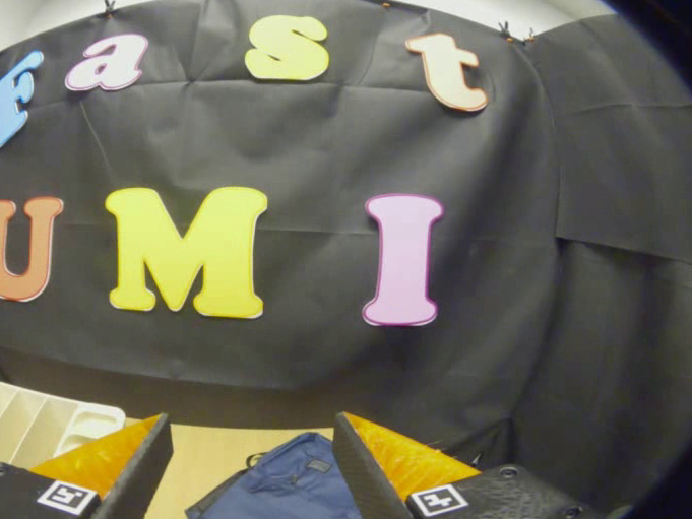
How much distance separates the camera from the rack at (38, 425)? No need to be exact. 13 in
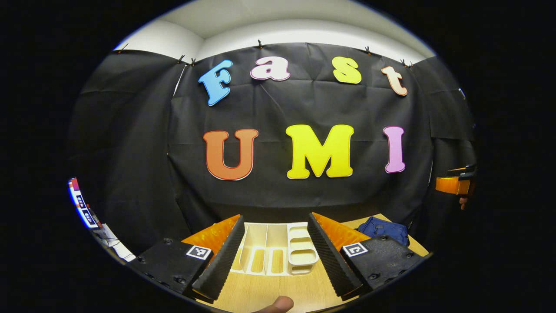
How much distance separates the camera from the point at (365, 137)? No need to be exact. 23 in
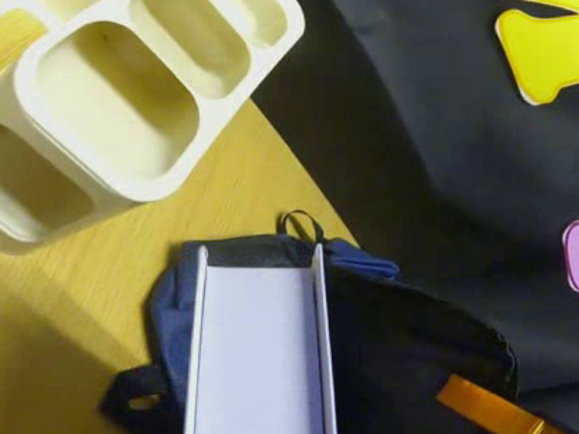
How much distance separates the camera from the point at (517, 186)? No need to be exact. 22 in
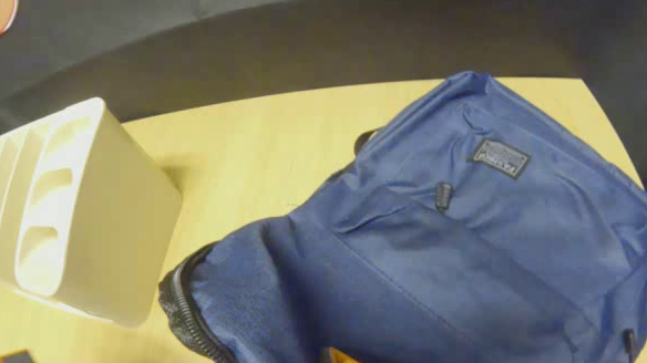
How much distance separates the camera from the bookshelf at (71, 213)? No need to be exact. 10 in
